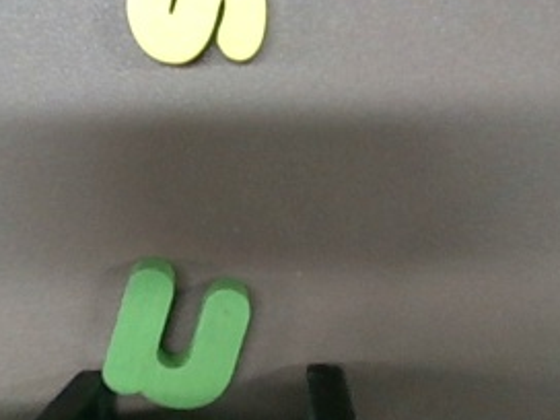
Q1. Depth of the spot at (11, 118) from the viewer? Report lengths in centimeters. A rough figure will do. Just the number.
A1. 14

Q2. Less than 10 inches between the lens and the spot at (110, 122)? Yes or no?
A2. yes

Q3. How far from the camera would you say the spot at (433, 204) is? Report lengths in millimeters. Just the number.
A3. 156

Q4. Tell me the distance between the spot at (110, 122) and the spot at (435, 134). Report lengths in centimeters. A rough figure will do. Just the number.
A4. 6

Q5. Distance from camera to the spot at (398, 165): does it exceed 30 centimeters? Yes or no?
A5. no

